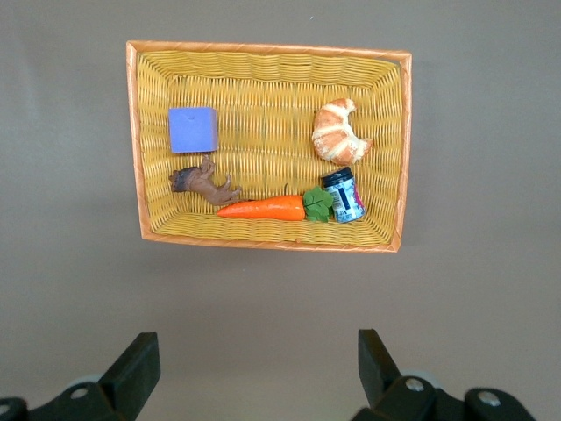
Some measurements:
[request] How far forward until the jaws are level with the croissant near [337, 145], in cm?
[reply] Around 35.4 cm
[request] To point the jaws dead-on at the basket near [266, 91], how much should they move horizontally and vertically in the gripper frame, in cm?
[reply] 1.1 cm to the left, 20.3 cm up
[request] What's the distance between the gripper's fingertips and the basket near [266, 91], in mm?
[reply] Around 440 mm
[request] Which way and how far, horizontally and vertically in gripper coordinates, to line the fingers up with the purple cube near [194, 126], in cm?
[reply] 11.2 cm to the left, 14.3 cm up
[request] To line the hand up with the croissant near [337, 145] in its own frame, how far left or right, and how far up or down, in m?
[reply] 0.096 m to the right, 0.118 m up
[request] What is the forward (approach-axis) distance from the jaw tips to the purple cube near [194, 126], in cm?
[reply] Around 33.8 cm
